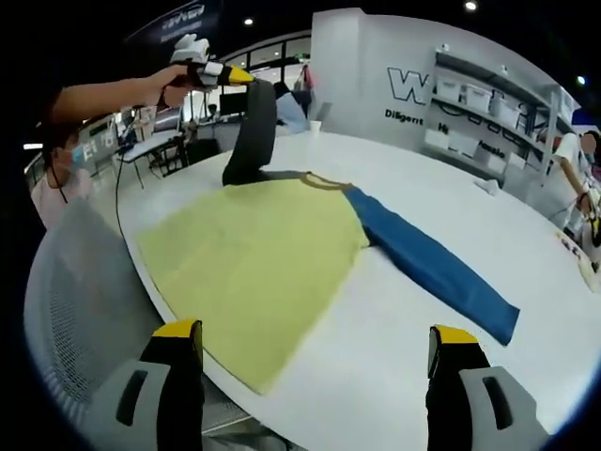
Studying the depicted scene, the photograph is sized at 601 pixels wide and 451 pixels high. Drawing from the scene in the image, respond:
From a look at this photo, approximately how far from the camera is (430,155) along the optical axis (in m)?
2.051

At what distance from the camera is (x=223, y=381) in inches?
5.37

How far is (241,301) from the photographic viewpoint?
0.699 ft

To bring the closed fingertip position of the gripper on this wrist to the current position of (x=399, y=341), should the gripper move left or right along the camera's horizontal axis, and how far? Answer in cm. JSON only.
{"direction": "right", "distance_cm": 8.3}

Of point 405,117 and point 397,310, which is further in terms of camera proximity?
point 405,117

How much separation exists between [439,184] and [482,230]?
0.256 meters

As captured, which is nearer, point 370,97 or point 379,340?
point 379,340

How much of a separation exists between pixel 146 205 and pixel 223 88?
518.9 cm

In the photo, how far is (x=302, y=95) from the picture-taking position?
2198 mm

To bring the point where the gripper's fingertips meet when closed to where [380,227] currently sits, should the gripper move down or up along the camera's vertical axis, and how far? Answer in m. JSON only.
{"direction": "up", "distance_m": 0.067}

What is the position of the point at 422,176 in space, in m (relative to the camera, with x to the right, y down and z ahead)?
(0.389, -0.206, 0.605)

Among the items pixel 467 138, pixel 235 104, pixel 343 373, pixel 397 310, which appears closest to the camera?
pixel 343 373

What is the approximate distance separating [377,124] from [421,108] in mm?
680

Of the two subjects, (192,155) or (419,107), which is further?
(192,155)

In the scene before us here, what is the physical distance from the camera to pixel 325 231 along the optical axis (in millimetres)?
321

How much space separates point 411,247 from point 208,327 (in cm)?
31.1

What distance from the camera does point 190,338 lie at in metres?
0.073

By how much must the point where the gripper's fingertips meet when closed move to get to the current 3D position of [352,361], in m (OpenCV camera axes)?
(0.028, 0.068, 0.035)

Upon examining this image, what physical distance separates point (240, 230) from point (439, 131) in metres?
2.719

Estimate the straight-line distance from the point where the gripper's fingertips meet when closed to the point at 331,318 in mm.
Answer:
84

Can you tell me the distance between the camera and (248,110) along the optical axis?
29.8cm

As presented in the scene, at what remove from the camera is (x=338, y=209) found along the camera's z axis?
0.372 metres

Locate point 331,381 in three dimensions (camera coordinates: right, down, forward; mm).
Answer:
(18, 135, 147)

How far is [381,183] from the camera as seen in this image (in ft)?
1.662

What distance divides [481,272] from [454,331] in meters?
0.281

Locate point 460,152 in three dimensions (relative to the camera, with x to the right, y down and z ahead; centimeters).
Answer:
(167.7, -92.4, 164.0)

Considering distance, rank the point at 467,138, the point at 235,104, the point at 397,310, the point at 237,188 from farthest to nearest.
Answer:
1. the point at 235,104
2. the point at 467,138
3. the point at 237,188
4. the point at 397,310
